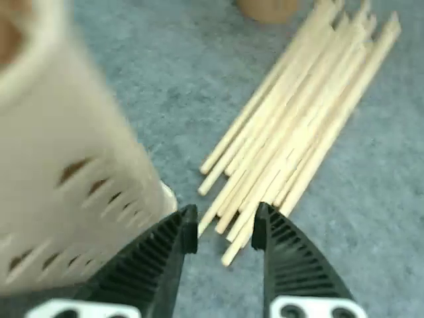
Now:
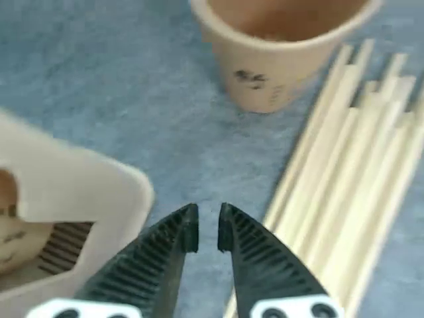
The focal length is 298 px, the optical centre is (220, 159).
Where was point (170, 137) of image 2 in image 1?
[188, 26]
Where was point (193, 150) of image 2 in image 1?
[204, 37]
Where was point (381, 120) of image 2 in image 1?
[350, 41]
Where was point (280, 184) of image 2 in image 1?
[268, 70]
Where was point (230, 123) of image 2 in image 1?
[237, 25]
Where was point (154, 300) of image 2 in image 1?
on the gripper
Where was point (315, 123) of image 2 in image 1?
[302, 34]
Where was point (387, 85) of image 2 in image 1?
[358, 21]
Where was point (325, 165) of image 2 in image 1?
[305, 62]
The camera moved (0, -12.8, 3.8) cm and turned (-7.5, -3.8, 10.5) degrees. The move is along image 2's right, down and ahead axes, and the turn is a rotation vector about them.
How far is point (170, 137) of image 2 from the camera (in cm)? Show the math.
Same point in image 1: (188, 26)
Lens distortion: small
With the camera's turn undone = (188, 26) rotated by (7.5, 3.8, -10.5) degrees = (177, -15)
Parallax in y = -15 - 137 = -152 px
Pixels from centre = -15 - 159 = -174 px
Depth = (focal length * move down - pixels from centre * move ahead) / parallax = (298 * (-12.8) - (-174) * 3.8) / (-152) = (-3814.4 - (-661.2)) / (-152) = -3153.2 / (-152) = 20.7 cm
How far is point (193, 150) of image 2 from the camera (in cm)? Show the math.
Same point in image 1: (204, 37)
Lens distortion: small
With the camera's turn undone = (204, 37) rotated by (7.5, 3.8, -10.5) degrees = (196, -7)
Parallax in y = -7 - 150 = -157 px
Pixels from centre = -7 - 159 = -166 px
Depth = (focal length * move down - pixels from centre * move ahead) / parallax = (298 * (-12.8) - (-166) * 3.8) / (-157) = (-3814.4 - (-630.8)) / (-157) = -3183.6 / (-157) = 20.3 cm
